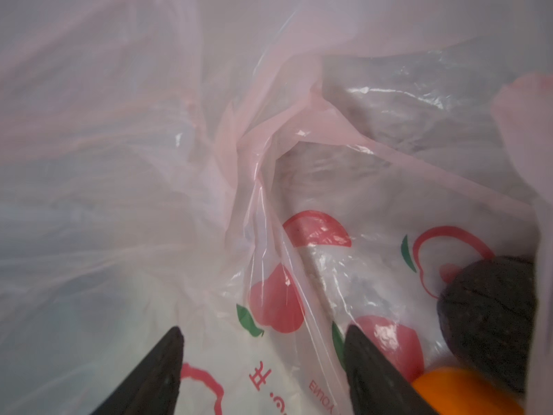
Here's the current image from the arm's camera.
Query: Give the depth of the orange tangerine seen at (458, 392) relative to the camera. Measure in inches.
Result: 5.6 inches
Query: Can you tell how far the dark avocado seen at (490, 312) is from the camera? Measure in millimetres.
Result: 128 millimetres
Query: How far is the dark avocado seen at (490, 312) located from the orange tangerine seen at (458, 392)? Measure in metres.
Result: 0.052 metres
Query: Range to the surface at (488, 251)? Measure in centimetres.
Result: 15.6 centimetres
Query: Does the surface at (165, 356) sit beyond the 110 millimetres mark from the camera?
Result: nope
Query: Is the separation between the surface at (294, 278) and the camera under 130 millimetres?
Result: nope
